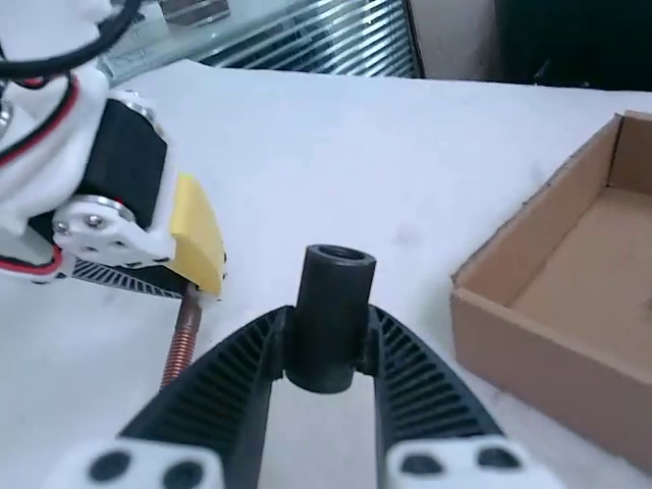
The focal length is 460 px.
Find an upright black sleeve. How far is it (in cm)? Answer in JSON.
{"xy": [333, 311], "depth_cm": 11.7}
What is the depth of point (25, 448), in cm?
19.4
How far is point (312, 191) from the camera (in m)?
0.317
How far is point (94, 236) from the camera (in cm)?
13.0
